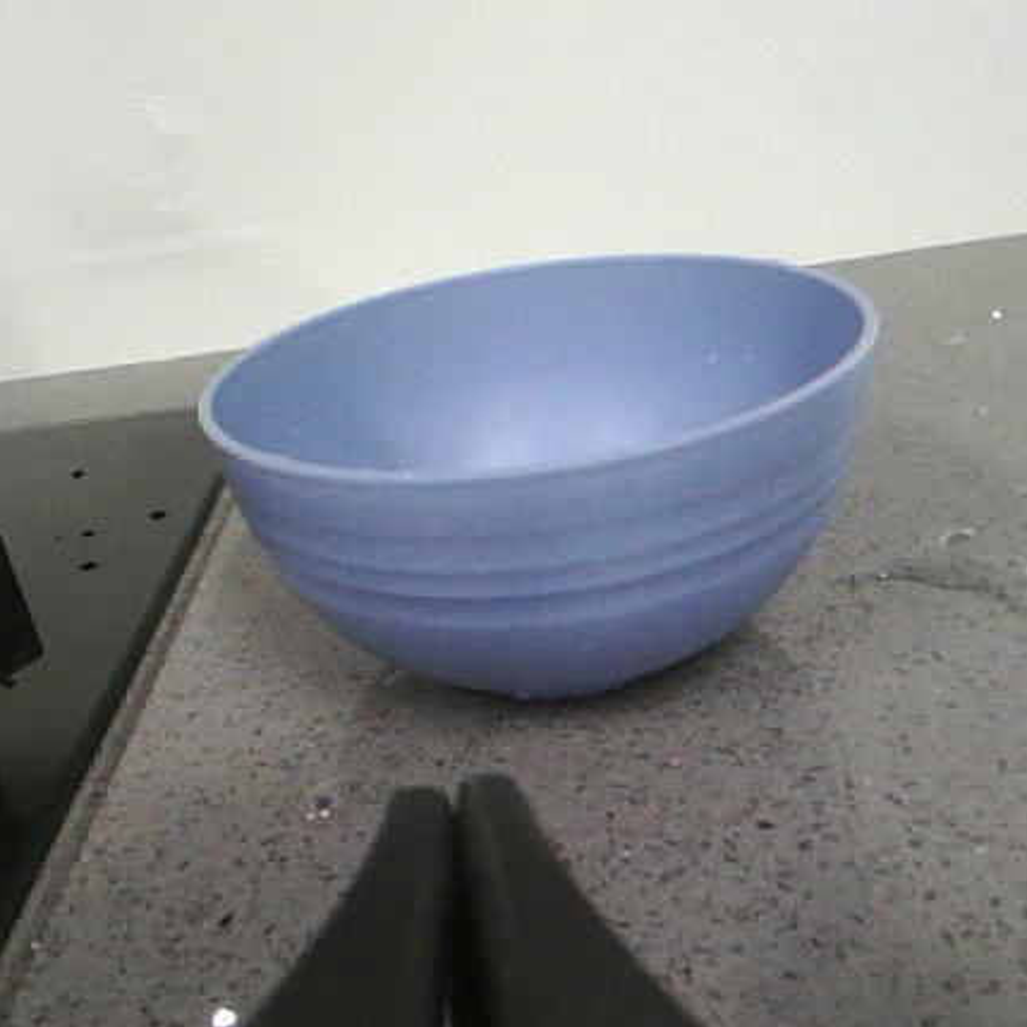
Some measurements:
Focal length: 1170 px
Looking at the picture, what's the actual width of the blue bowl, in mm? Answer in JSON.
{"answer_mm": 121}
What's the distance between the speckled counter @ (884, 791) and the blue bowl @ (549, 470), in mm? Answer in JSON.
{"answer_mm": 92}
